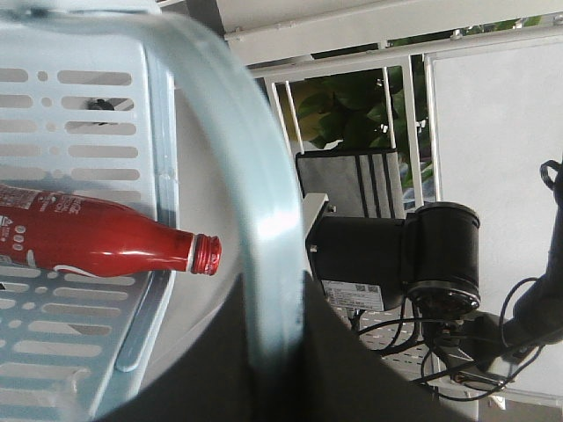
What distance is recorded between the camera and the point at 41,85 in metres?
0.281

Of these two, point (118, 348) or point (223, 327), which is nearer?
point (223, 327)

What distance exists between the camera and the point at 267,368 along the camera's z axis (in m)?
0.082

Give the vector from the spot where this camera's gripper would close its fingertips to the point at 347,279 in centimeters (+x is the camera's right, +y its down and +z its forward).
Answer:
(7.4, 5.6, 30.6)

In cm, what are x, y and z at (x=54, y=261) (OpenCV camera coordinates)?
(-13.7, 4.5, 27.8)

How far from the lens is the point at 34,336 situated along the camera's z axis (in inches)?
10.37

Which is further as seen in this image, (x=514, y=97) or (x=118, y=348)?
(x=514, y=97)

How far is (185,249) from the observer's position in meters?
0.284

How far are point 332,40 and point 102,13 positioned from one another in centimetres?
118.5

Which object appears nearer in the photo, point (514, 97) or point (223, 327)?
point (223, 327)

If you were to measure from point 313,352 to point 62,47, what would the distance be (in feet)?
0.863

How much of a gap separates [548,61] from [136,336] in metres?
1.020

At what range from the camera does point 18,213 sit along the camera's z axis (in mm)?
276

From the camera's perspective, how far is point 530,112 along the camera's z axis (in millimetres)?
969

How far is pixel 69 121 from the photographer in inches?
11.47

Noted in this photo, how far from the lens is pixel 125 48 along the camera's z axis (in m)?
0.265

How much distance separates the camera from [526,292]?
1.383ft

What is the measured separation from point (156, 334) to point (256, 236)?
0.691 feet

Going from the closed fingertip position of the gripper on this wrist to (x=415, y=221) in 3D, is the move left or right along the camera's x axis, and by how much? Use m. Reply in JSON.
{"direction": "right", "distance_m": 0.139}

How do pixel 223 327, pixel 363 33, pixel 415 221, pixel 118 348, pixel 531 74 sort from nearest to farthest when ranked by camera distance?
pixel 223 327 < pixel 118 348 < pixel 415 221 < pixel 531 74 < pixel 363 33

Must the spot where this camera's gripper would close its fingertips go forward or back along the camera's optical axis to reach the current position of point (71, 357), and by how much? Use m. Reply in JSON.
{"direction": "forward", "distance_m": 0.134}

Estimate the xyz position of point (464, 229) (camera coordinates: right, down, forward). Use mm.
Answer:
(178, 35, 401)

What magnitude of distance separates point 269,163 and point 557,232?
33.4 cm

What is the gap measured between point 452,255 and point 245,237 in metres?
0.352

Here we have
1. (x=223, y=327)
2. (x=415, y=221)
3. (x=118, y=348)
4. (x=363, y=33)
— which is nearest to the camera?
(x=223, y=327)

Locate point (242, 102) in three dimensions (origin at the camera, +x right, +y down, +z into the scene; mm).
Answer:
(-5, -16, 80)

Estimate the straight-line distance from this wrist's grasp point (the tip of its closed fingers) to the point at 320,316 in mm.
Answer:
35
